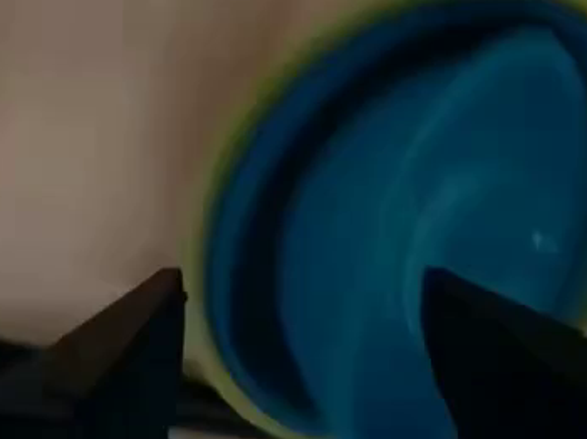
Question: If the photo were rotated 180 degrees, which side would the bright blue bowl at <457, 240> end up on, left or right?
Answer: Left.

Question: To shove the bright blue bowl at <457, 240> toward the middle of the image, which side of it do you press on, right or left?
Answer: Right.

